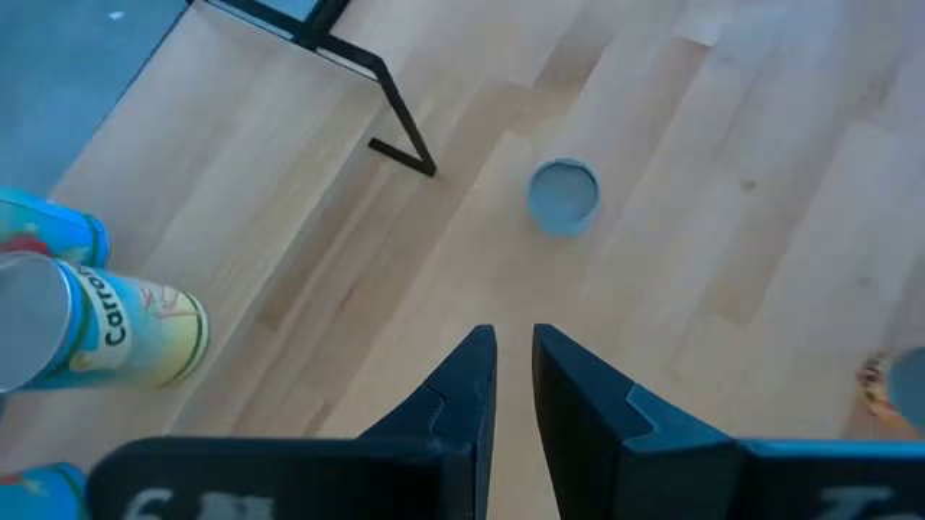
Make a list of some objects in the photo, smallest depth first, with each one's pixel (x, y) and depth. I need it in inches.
- carrot tin can: [65, 324]; 8.6 in
- blue can: [28, 223]; 11.2 in
- black metal bracket: [311, 33]; 12.5 in
- blue cup: [562, 194]; 16.8 in

